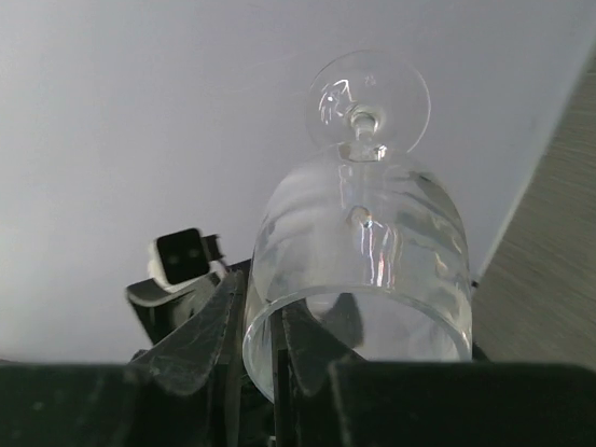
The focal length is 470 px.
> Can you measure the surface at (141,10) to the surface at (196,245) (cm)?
My estimate is 38.2 centimeters.
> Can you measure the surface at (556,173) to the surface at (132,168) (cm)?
My estimate is 55.7 centimeters.
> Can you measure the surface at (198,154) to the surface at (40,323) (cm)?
My estimate is 37.4 centimeters.
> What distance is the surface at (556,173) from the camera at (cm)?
Roughly 59.1 centimeters.
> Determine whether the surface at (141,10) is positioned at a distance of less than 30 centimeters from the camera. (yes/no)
No
